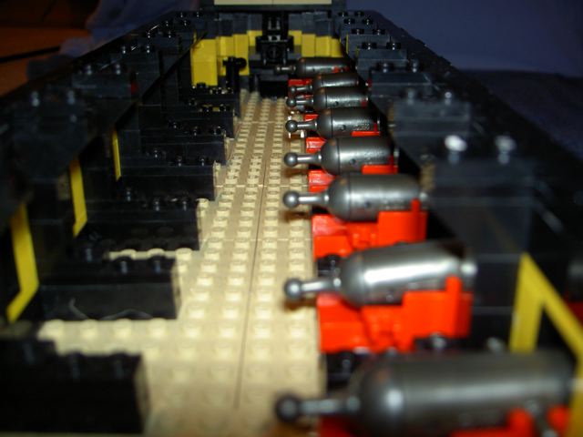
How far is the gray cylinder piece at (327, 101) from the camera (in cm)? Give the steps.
Edges: (286, 104), (368, 94)
Real size ≈ 3.4 cm
Size in the image = √((368 − 286)² + (104 − 94)²) = 83 px
Focal length ≈ 660 px
Depth = focal length × real size / size in the image = 660 × 3.4 / 83 = 27.0 cm
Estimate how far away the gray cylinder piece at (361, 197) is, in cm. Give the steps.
Edges: (282, 197), (423, 197)
Real size ≈ 3.5 cm
Size in the image = 423 − 282 = 141 px
Depth = focal length × real size / size in the image = 660 × 3.5 / 141 = 16.4 cm
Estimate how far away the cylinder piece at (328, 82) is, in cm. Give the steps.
Edges: (289, 87), (359, 77)
Real size ≈ 3.3 cm
Size in the image = √((359 − 289)² + (87 − 77)²) = 71 px
Depth = focal length × real size / size in the image = 660 × 3.3 / 71 = 30.7 cm
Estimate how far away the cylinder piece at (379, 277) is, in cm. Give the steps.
Edges: (284, 291), (475, 262)
Real size ≈ 3.6 cm
Size in the image = √((475 − 284)² + (291 − 262)²) = 193 px
Depth = focal length × real size / size in the image = 660 × 3.6 / 193 = 12.3 cm
